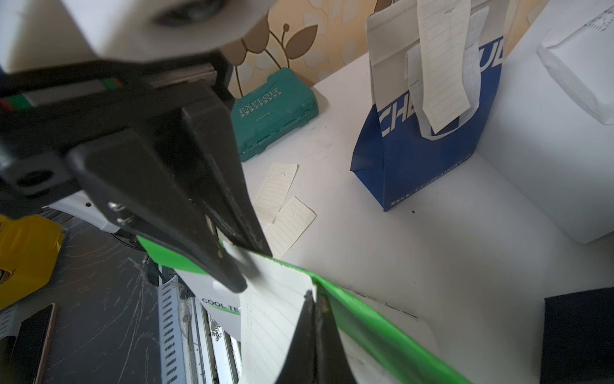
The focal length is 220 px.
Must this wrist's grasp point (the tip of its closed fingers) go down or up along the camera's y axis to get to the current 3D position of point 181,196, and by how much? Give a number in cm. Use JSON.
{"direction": "up", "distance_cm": 4.7}

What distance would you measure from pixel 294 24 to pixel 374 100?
476 millimetres

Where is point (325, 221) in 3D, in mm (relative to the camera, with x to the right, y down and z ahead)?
(25, 59, 402)

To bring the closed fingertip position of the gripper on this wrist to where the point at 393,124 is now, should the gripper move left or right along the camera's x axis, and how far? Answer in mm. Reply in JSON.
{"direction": "right", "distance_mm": 100}

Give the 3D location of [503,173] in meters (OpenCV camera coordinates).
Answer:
(0.319, -0.022, 0.359)

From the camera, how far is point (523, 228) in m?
0.313

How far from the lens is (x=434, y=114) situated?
265 millimetres

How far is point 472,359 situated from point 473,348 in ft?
0.040

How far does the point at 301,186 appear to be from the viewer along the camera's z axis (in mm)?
457

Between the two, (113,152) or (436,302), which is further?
(436,302)

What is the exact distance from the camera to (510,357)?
0.251 m

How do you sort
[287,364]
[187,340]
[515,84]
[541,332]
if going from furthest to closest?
[187,340] → [515,84] → [541,332] → [287,364]

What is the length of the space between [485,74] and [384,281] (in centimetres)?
30.0

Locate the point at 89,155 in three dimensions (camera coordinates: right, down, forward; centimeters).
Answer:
(-8.2, -1.1, 7.9)

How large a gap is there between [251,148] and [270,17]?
31.3 centimetres

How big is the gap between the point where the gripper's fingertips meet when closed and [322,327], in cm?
2.0

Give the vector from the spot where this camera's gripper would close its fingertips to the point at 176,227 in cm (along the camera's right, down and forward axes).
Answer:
(-6.2, -3.4, 0.2)

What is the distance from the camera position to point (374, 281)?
1.084 feet

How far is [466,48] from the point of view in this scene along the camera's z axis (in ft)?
0.814

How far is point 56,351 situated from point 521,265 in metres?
0.807

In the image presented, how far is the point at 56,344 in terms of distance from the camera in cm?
41.9

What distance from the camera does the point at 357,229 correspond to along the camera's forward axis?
378 millimetres

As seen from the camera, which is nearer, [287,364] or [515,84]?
[287,364]

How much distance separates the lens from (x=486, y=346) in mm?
261

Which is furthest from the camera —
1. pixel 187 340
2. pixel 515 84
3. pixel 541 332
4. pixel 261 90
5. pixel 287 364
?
pixel 261 90

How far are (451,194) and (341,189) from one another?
7.40 inches

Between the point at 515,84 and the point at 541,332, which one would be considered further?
the point at 515,84
